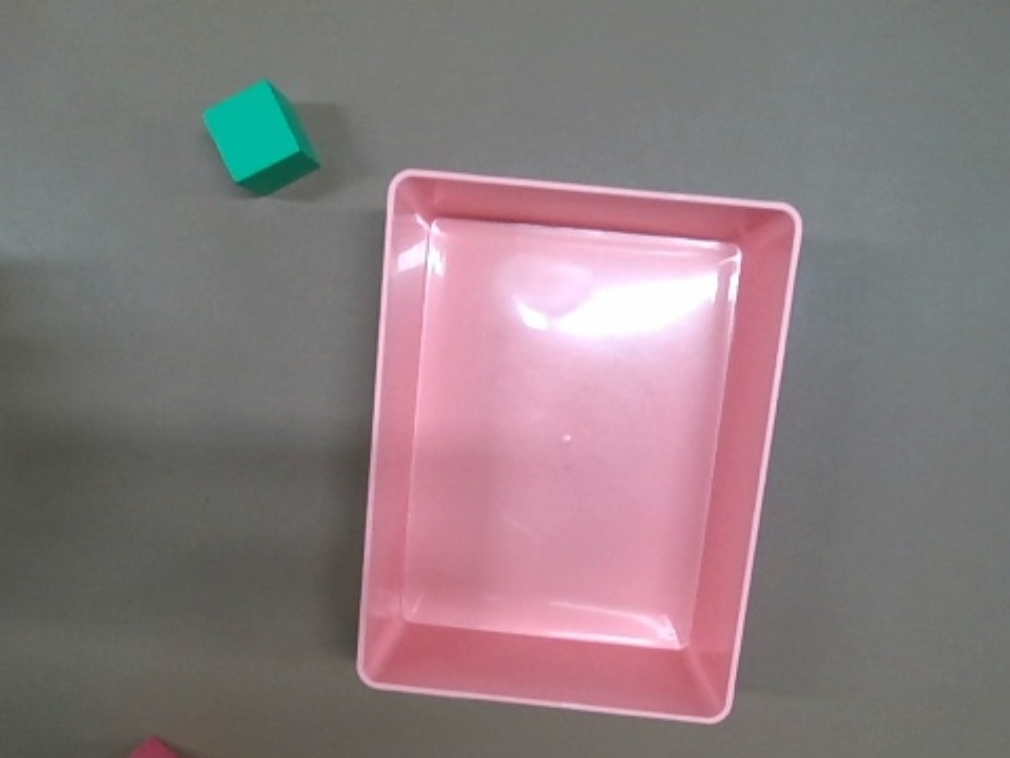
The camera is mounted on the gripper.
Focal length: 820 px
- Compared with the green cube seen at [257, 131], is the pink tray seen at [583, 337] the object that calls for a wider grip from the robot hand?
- yes
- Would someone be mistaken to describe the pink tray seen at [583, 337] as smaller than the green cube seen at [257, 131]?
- yes
